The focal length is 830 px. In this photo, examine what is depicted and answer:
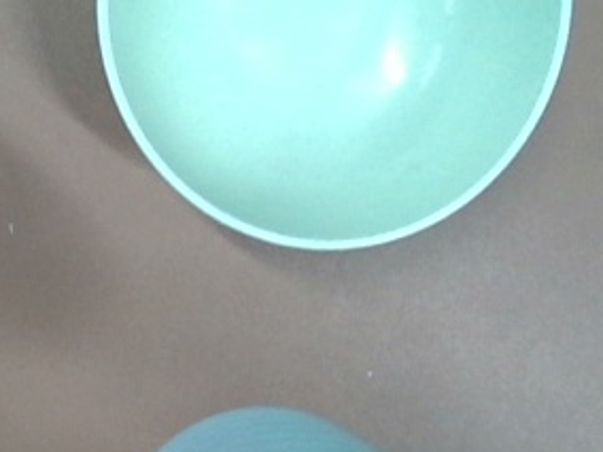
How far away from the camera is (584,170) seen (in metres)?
0.33

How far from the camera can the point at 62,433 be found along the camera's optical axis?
291mm

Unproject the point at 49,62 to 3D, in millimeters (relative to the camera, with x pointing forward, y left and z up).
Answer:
(272, 85, 55)

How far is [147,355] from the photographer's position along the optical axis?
0.29 meters

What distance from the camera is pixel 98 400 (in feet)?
0.96

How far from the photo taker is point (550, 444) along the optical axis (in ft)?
1.12

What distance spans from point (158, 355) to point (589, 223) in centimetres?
16.9

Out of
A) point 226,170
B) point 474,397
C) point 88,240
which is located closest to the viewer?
point 226,170

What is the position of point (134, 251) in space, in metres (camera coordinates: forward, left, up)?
(0.288, 0.059, -0.009)

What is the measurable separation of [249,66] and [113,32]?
0.198 feet

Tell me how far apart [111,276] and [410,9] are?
135 millimetres

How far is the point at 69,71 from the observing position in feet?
0.90

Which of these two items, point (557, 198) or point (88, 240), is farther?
point (557, 198)

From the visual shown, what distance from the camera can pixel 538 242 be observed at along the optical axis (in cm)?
32.6

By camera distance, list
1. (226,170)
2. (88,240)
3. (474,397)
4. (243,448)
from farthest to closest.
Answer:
(474,397) > (88,240) > (226,170) > (243,448)

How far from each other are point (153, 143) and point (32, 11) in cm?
7.6

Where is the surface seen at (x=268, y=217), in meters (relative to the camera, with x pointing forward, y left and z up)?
(0.250, 0.011, 0.002)

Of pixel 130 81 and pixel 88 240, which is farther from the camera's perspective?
pixel 88 240

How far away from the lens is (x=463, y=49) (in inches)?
10.78

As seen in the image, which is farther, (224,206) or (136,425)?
(136,425)

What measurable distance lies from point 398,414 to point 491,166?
0.11 metres

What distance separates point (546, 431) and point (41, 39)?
24.4 cm

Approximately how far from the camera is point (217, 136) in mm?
264
